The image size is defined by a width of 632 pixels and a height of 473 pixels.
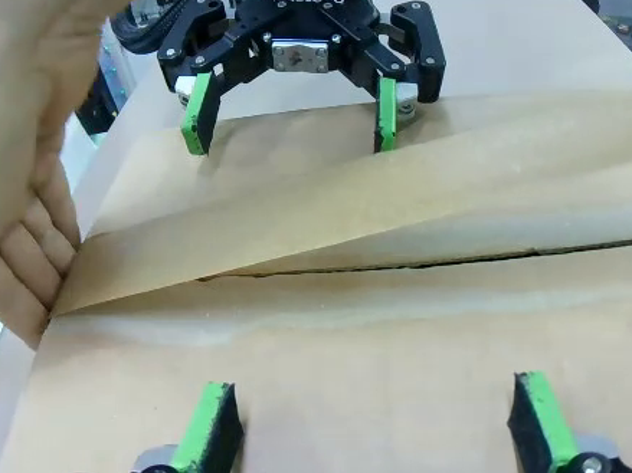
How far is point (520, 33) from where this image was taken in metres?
0.51

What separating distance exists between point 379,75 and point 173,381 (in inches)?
7.58

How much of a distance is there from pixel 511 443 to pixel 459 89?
15.38 inches

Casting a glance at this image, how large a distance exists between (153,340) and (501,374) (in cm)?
12.0

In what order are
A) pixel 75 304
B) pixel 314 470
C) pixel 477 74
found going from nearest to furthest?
1. pixel 314 470
2. pixel 75 304
3. pixel 477 74

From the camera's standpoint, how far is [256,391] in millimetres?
156

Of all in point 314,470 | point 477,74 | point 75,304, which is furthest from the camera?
point 477,74

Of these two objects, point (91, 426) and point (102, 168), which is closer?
point (91, 426)

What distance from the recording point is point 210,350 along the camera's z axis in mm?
173

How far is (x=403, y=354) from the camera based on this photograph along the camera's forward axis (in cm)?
15.6

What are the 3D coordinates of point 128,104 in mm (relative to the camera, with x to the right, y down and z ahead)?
(-248, -174, 651)

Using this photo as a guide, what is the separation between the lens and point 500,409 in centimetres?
13.6

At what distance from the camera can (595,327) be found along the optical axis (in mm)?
148

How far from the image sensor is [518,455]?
0.12 meters

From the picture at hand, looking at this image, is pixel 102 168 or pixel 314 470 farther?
pixel 102 168

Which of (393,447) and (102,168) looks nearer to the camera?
(393,447)

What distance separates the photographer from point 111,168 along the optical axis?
0.53 metres

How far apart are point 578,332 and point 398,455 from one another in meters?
0.07

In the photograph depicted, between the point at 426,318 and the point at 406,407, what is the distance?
0.109 feet

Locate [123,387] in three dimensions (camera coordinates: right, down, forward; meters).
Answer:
(-0.066, 0.052, 0.167)

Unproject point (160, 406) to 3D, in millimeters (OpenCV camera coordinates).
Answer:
(-51, 55, 160)

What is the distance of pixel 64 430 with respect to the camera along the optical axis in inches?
6.12

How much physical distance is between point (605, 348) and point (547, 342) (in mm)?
19
